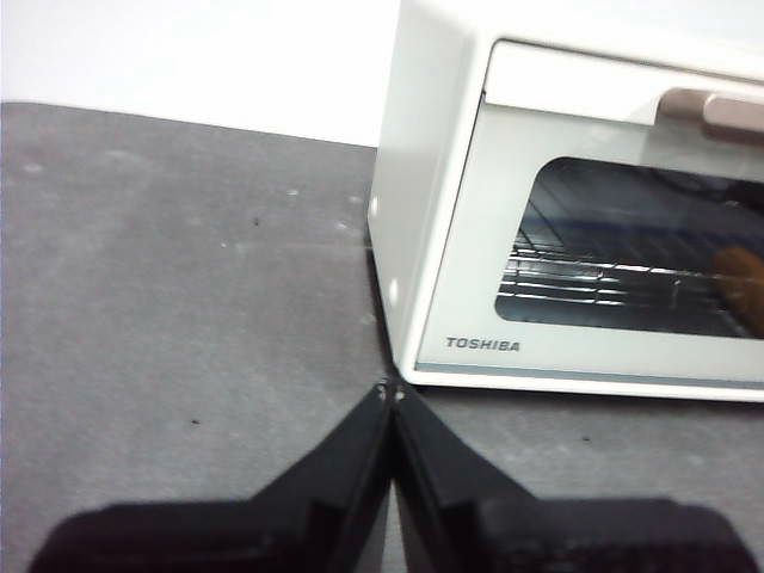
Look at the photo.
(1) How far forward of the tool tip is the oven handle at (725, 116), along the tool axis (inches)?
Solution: 4.2 in
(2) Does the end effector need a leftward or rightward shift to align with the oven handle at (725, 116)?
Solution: Right
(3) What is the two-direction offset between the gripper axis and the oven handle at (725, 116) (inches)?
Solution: 4.8 in right; 2.3 in up
